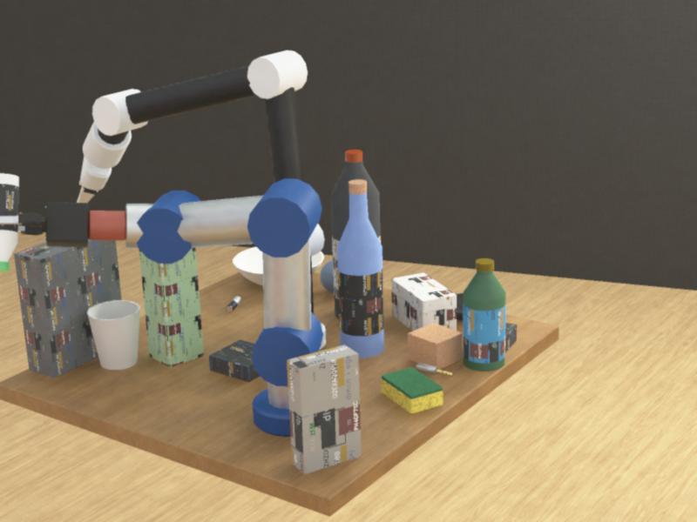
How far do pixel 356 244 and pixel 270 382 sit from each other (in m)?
0.327

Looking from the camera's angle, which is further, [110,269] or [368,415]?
[110,269]

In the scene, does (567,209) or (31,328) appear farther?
(567,209)

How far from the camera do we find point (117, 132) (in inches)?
79.83

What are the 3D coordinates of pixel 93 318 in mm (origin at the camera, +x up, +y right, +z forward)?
(-96, -424, 1986)

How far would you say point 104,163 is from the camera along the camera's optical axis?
2145 millimetres

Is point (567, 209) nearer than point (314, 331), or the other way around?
point (314, 331)

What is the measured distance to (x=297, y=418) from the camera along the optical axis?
165.3cm

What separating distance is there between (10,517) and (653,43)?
8.864ft

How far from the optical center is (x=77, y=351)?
2.030 m

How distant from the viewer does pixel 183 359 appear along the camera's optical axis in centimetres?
203.7

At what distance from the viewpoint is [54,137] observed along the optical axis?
17.397ft

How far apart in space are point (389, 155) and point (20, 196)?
181.8 cm

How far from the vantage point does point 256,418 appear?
70.68 inches

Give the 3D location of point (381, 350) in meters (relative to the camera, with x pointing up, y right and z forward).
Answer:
(-0.153, 0.056, 2.052)

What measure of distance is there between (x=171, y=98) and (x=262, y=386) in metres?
0.503

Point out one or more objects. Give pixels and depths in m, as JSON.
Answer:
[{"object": "sponge", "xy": [412, 390], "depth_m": 1.841}, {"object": "box", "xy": [234, 361], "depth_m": 1.970}]

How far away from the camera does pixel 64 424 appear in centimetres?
361.8
